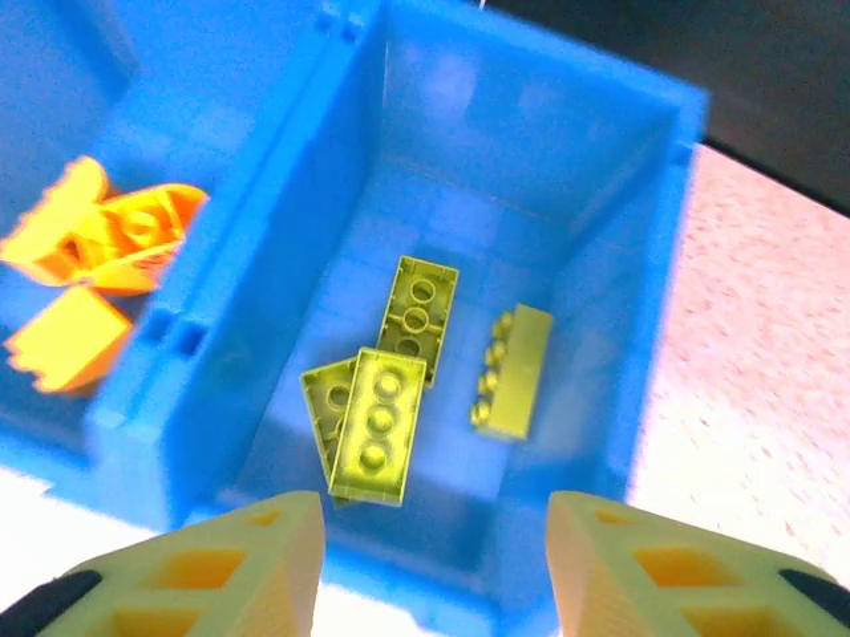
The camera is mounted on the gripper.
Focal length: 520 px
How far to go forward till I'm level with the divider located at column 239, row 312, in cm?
9.3 centimeters
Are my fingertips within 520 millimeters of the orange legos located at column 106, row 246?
yes
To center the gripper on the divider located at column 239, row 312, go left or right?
left
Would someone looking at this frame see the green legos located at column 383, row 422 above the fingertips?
yes
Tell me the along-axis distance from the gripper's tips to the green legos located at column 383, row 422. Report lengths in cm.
12.5 centimeters
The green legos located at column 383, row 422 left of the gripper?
yes
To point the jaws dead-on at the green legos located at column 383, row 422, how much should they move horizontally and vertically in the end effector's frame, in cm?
left 2.2 centimeters, then down 7.3 centimeters
